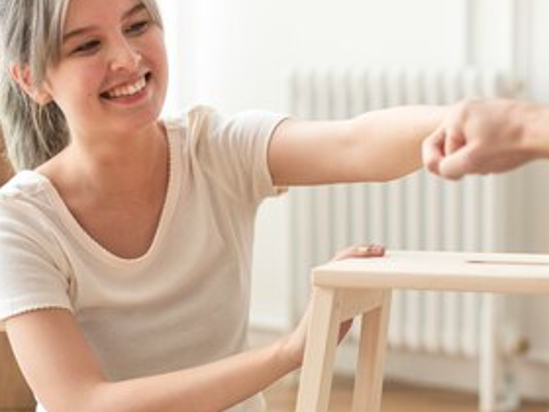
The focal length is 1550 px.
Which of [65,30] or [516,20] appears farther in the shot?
[516,20]

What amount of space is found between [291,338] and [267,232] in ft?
7.20

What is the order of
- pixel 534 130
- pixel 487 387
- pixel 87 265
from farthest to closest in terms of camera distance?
pixel 487 387 > pixel 87 265 > pixel 534 130

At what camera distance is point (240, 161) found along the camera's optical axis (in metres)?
2.01

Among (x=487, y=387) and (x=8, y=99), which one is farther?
(x=487, y=387)

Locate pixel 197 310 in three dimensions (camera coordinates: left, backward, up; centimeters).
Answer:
(10, -194, -13)

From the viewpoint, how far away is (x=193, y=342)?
76.3 inches

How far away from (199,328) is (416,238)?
157cm

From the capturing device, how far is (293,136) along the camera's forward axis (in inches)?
77.5

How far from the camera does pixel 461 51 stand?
3452 mm

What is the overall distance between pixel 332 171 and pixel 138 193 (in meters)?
0.25

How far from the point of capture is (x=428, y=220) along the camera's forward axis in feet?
11.2

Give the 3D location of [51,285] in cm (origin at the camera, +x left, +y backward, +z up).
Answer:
(26, -184, -9)

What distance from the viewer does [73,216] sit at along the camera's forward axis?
194 centimetres

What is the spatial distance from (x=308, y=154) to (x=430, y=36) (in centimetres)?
161

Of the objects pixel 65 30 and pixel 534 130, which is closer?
pixel 534 130

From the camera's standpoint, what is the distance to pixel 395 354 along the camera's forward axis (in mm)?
3664

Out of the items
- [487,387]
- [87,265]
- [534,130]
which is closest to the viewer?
[534,130]

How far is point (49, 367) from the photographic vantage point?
1.78 m

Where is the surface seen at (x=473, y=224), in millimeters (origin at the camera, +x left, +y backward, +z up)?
(-432, -3355, -40)

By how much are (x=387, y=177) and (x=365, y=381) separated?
251mm

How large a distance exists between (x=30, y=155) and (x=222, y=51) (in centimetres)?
178

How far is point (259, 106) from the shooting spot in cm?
377
